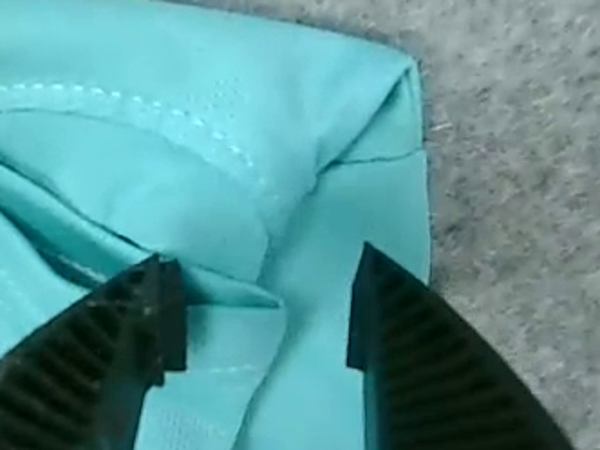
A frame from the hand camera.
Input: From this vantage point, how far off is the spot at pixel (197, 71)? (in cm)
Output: 12.3 centimeters
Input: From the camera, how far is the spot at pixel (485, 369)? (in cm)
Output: 10.4 centimeters
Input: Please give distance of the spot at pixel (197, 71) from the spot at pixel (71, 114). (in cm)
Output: 2.2 centimeters
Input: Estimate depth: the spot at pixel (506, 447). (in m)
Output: 0.092 meters
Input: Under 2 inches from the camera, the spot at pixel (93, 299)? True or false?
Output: False
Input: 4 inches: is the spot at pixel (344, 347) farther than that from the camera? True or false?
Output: True
